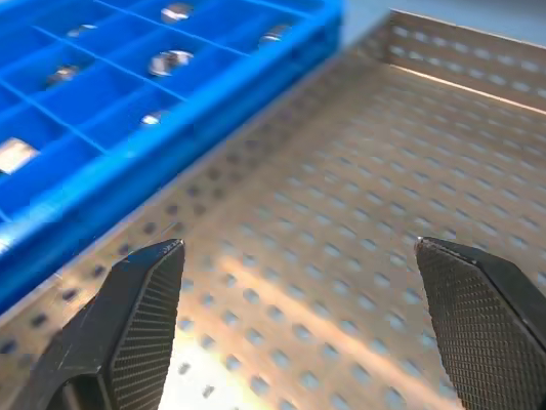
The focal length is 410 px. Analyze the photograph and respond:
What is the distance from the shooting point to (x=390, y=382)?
0.599ft

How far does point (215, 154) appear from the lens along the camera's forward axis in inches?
9.64

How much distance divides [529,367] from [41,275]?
0.212 m

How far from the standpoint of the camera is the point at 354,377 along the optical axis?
0.185 meters

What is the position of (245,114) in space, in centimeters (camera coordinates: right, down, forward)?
(-2.0, -6.4, 28.6)

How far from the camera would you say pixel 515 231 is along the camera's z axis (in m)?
0.234

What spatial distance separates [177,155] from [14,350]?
0.440 ft

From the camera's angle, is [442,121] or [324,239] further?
[442,121]

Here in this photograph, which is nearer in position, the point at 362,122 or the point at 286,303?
the point at 286,303

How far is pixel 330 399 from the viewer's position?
180 mm

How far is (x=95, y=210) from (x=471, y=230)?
21.0 cm

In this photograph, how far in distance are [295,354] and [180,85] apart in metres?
0.208

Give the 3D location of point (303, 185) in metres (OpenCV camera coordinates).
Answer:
(0.019, -0.013, 0.262)

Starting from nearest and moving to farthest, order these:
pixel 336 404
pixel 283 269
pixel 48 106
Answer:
1. pixel 336 404
2. pixel 283 269
3. pixel 48 106

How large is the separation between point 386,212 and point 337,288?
6.1cm

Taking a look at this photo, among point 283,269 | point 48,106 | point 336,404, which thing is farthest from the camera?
point 48,106

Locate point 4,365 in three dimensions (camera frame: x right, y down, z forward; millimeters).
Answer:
(-120, 72, 173)

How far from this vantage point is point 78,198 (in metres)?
0.200

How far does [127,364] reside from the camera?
62 millimetres

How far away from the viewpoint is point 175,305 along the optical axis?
8.9cm

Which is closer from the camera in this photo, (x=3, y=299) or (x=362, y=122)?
(x=3, y=299)

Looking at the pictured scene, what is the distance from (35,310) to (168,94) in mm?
169

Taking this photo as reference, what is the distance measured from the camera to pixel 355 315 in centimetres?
20.5
